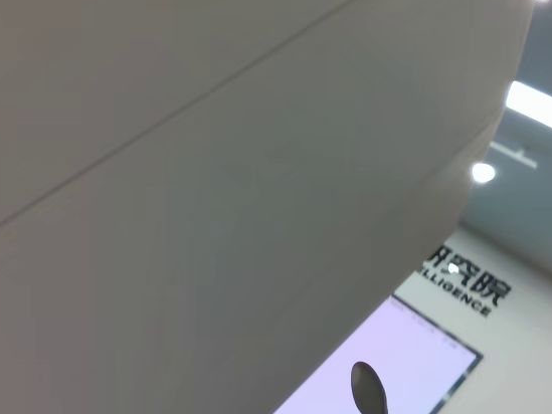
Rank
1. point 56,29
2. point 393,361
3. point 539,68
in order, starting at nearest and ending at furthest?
point 56,29, point 539,68, point 393,361

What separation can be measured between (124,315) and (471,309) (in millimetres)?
4670

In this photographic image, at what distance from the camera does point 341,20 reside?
595mm

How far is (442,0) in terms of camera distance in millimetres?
721

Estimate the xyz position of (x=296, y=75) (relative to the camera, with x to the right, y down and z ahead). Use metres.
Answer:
(0.019, -0.126, 0.586)

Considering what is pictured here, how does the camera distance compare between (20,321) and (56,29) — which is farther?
(20,321)

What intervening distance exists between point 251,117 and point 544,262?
485.1 centimetres

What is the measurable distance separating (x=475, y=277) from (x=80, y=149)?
4.914 metres

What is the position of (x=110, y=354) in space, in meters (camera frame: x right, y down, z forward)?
(-0.160, 0.142, 0.591)

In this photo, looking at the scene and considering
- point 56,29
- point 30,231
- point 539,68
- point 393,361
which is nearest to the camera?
point 56,29

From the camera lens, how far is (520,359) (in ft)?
15.184

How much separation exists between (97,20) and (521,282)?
510.5cm

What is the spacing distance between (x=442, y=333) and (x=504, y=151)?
1.416 metres

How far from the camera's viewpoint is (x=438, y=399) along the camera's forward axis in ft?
14.397

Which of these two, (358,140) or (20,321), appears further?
(358,140)

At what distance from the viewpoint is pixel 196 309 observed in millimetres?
663

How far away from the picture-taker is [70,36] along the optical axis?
382 millimetres

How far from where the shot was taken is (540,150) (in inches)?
160.12

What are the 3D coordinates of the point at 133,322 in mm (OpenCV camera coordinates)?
(-135, 109, 580)

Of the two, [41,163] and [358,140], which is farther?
[358,140]

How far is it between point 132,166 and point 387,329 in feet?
14.407

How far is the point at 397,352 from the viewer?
455.7 centimetres

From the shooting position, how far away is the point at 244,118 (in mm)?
561
